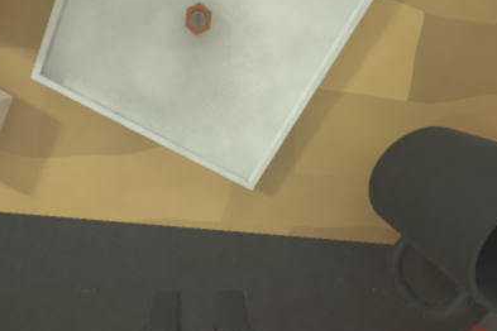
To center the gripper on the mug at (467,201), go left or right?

right

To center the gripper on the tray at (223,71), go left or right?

right

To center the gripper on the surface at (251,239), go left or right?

right

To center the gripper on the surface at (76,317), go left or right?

left

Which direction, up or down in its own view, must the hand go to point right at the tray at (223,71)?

up

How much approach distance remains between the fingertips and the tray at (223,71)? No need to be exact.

17 cm

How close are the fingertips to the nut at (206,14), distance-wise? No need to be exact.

19 cm

